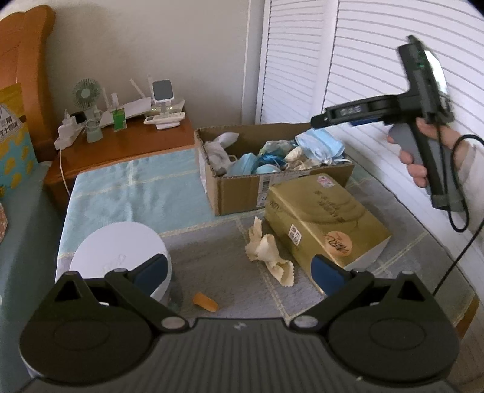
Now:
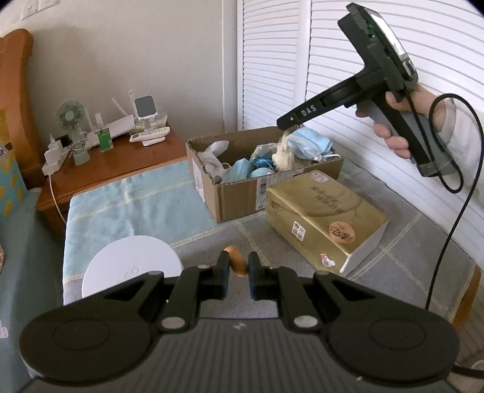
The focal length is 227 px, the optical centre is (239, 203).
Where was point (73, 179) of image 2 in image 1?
[83, 156]
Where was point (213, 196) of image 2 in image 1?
[213, 188]
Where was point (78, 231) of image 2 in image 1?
[78, 209]
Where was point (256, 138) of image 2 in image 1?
[267, 133]
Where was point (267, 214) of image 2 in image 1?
[267, 213]
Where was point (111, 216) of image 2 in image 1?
[113, 198]
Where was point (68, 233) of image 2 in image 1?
[69, 210]
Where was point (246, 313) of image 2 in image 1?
[229, 313]
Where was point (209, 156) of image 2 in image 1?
[216, 147]
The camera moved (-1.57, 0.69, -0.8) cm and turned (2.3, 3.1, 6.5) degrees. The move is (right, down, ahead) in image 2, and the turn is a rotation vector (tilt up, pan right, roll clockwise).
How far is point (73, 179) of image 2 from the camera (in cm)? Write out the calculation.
In image 1: (83, 156)
Lens distortion: too large to triangulate
Depth by eye ≈ 51.7 cm
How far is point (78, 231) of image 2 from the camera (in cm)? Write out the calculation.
In image 1: (78, 209)
Lens distortion: too large to triangulate
Depth by eye ≈ 29.5 cm
